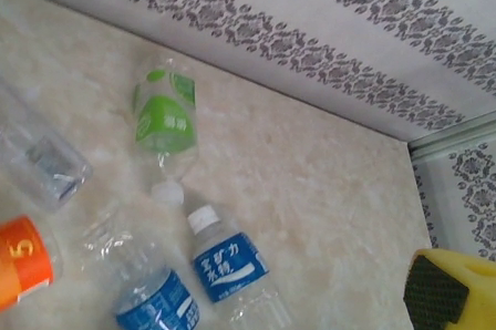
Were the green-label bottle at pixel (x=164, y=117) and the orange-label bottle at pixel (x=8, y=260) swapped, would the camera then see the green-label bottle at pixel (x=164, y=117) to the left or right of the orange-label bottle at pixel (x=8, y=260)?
Left.
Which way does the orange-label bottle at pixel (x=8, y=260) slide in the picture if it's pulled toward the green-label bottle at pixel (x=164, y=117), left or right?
Right.
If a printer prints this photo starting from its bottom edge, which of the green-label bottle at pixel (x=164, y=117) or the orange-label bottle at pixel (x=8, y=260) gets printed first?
The orange-label bottle.
